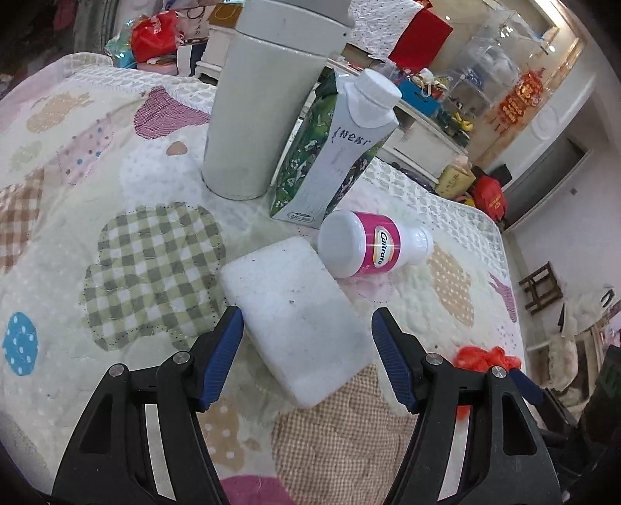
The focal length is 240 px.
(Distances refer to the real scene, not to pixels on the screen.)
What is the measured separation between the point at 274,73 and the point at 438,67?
1852 millimetres

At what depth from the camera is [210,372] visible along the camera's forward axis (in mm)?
70

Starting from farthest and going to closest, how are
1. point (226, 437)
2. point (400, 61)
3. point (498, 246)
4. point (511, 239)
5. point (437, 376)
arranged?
point (511, 239) > point (400, 61) > point (498, 246) > point (226, 437) > point (437, 376)

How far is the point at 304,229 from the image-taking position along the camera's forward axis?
0.20m

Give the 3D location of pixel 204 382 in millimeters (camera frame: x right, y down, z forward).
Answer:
(-33, 41, 64)

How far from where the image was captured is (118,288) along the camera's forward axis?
11.0cm

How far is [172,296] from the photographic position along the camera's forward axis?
0.12m

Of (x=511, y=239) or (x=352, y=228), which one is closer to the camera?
(x=352, y=228)

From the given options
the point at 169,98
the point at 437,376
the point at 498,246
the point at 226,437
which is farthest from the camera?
the point at 498,246

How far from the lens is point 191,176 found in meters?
0.17

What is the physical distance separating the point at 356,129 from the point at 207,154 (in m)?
0.11

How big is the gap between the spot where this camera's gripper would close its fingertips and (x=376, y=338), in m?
0.04

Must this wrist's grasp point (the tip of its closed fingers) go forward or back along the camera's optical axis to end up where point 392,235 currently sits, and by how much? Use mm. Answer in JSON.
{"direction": "forward", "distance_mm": 38}

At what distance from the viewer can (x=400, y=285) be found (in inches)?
8.27

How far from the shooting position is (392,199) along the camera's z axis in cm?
28.8

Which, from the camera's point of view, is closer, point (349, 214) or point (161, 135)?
point (349, 214)

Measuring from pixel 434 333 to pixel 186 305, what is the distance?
208 millimetres

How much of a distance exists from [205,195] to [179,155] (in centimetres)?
5.4

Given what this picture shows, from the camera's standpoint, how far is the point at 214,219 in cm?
16.3

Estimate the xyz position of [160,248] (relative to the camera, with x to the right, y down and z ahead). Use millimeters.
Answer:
(-96, -4, 136)

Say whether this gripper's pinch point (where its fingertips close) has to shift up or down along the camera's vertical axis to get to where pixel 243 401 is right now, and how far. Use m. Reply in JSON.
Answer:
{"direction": "down", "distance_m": 0.046}

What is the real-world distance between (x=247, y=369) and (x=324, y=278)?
68mm

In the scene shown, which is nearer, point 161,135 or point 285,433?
point 285,433

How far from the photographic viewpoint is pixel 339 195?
0.579ft

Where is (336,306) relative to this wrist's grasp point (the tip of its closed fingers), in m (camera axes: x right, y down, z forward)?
(0.016, -0.007, -0.006)

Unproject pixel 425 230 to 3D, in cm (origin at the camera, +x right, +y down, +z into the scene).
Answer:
(11.3, -2.3, 21.0)

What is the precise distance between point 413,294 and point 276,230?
0.458 ft
